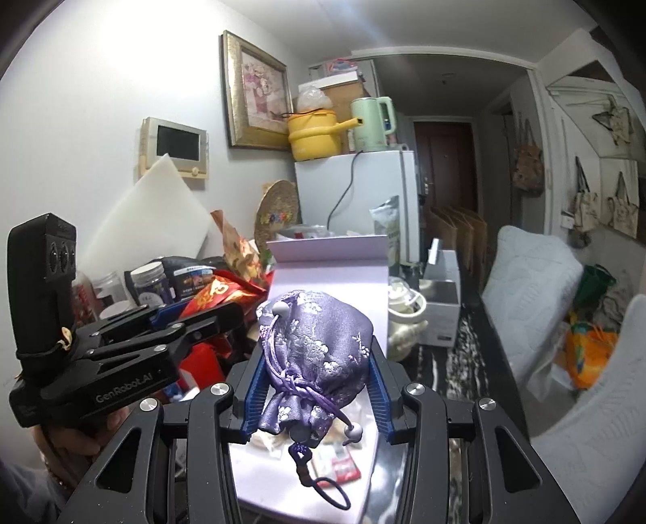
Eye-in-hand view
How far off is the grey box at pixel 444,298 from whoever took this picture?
The grey box at pixel 444,298 sits 0.440 m from the camera.
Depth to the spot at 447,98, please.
From the lens, the spot at 447,98 is about 2.048 m away.
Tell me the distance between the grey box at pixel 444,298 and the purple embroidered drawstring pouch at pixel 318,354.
The estimated distance from the purple embroidered drawstring pouch at pixel 318,354 to the grey box at pixel 444,298 is 0.424 m.
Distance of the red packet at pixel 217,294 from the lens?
Looking through the camera, the red packet at pixel 217,294 is about 0.168 m away.
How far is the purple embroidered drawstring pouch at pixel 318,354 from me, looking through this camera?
The purple embroidered drawstring pouch at pixel 318,354 has a depth from the camera of 0.095 m.
